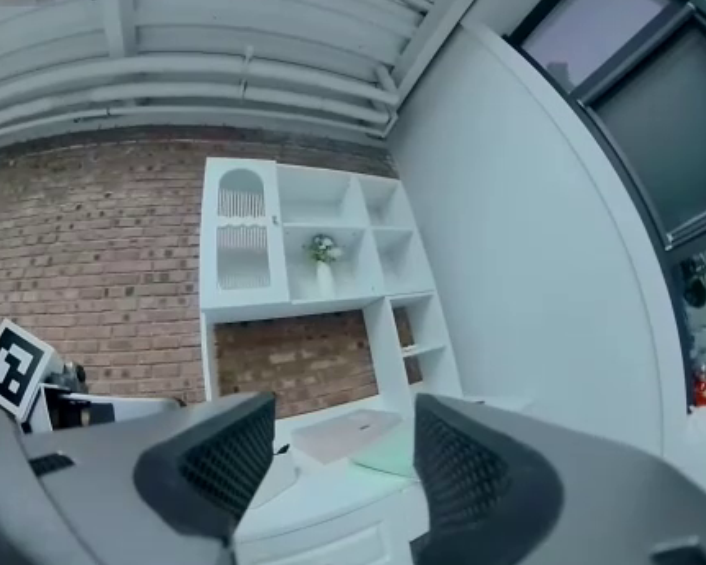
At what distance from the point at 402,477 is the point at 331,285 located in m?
0.766

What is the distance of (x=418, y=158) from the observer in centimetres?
158.2

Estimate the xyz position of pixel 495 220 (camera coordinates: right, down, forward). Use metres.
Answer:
(0.713, -0.306, 1.131)

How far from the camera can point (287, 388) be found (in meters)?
1.026

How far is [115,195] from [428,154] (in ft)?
6.103

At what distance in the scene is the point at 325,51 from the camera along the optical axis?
129.7cm

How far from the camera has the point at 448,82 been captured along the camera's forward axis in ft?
4.150

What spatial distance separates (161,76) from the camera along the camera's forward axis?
36.92 inches

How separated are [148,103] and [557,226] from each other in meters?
2.214

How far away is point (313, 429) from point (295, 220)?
954 millimetres

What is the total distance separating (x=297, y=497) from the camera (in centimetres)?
44.7

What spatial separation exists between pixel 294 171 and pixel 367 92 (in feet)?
2.620

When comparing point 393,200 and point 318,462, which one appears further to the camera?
point 393,200

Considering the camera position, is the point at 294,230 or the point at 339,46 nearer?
the point at 294,230

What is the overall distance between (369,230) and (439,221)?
592mm

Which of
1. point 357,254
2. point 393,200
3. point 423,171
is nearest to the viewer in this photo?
point 357,254

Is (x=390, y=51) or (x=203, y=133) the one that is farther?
(x=390, y=51)

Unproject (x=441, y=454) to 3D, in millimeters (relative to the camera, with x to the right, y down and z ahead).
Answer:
(30, 58, 73)

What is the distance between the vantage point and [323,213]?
1.308 m

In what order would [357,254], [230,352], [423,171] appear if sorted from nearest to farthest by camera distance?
[230,352] < [357,254] < [423,171]

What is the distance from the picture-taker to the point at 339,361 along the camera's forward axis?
45.97 inches

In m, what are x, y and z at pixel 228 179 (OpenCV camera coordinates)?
(-0.505, -0.421, 0.893)

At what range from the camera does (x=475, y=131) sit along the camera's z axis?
1165 millimetres
